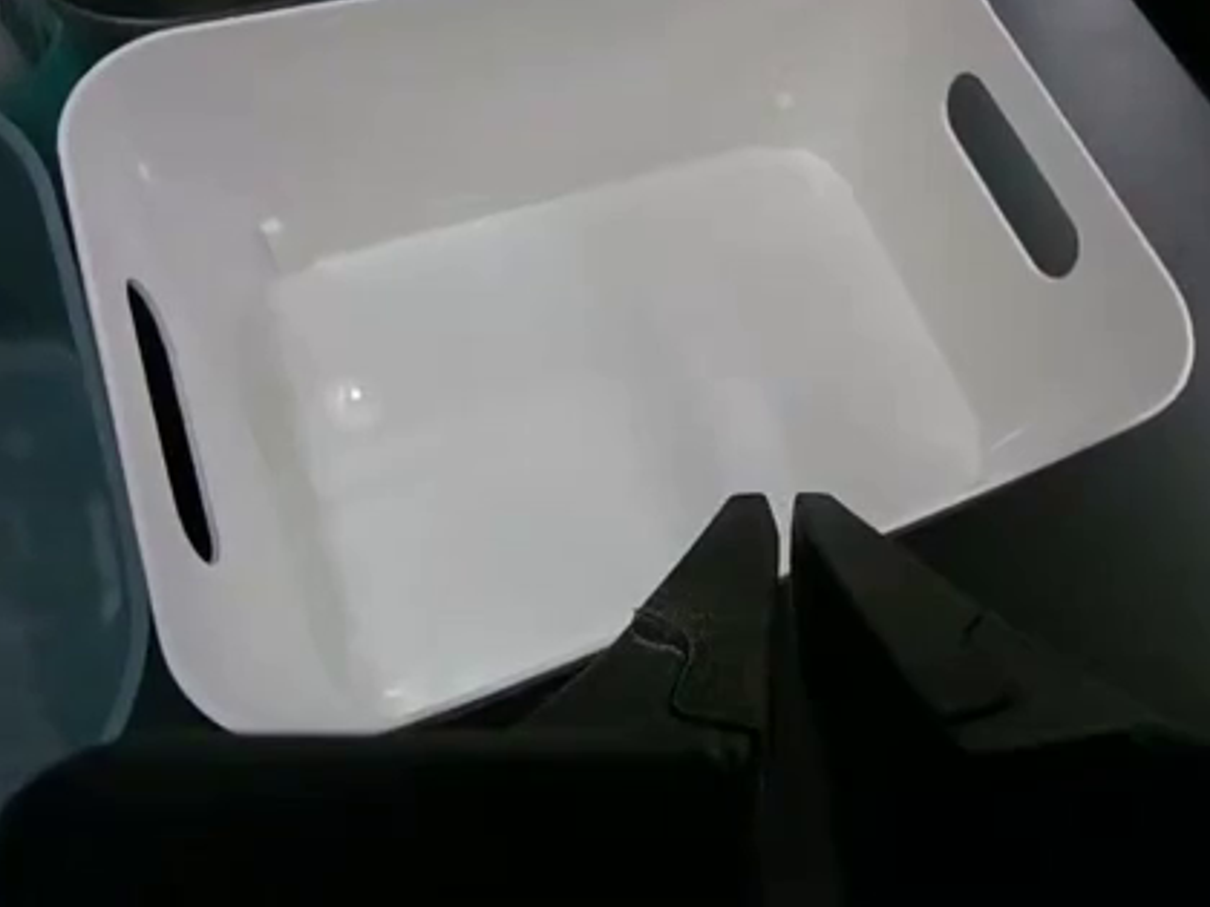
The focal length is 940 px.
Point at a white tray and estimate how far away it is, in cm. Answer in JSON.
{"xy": [551, 228], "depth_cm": 26.6}
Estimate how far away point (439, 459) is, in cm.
23.4
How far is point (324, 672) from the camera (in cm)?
20.5
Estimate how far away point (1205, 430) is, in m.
0.280
